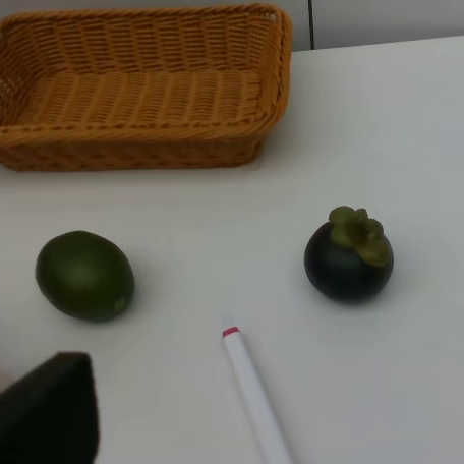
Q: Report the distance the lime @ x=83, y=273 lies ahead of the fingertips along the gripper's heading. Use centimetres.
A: 26.4 centimetres
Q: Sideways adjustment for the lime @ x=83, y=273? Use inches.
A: left by 5.9 inches
